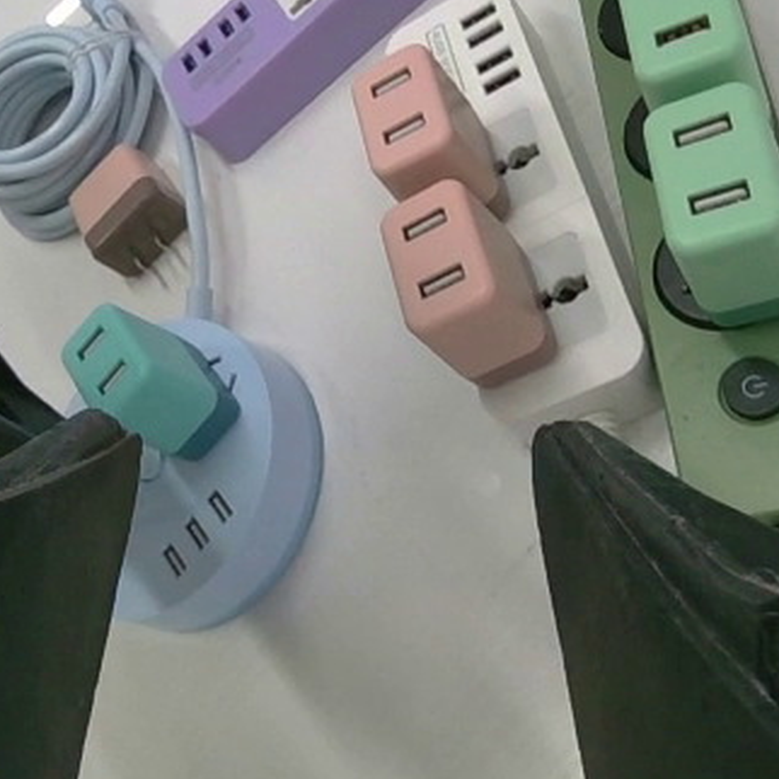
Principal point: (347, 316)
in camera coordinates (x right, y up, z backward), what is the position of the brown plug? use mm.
(-89, 41, -394)
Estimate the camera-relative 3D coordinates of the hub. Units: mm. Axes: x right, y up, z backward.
(-32, -58, -303)
